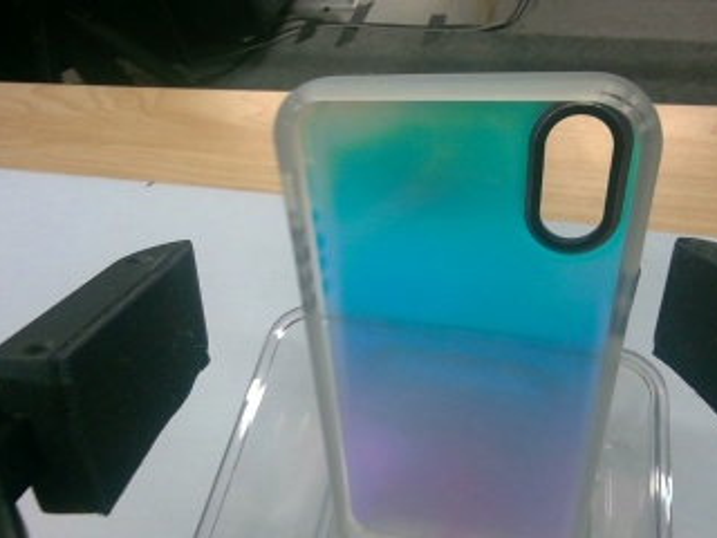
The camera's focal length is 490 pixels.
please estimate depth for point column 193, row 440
Looks like 204 mm.
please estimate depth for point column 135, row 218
Looks like 281 mm.
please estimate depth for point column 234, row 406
Looks like 207 mm.
